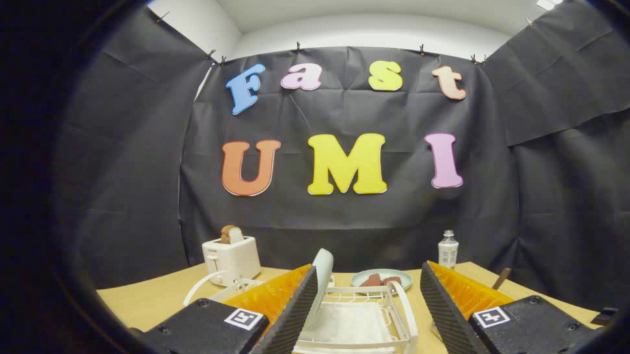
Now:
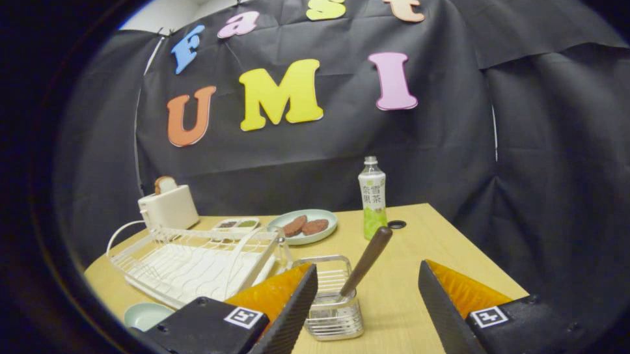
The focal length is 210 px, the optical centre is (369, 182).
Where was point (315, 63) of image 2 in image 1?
[381, 139]
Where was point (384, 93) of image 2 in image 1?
[437, 173]
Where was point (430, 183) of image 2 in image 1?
[468, 246]
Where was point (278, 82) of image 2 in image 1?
[347, 153]
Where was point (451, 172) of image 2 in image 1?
[484, 236]
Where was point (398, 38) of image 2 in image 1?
[446, 117]
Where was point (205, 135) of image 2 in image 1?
[268, 190]
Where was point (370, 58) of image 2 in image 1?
[426, 138]
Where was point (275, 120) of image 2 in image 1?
[343, 189]
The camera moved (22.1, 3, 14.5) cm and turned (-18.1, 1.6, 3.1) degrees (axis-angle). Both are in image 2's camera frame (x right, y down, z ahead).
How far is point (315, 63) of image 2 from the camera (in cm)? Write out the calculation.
Same point in image 1: (381, 139)
Lens distortion: too large to triangulate
Depth ≈ 69.8 cm
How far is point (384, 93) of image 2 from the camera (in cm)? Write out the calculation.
Same point in image 1: (437, 173)
Lens distortion: too large to triangulate
Depth ≈ 75.1 cm
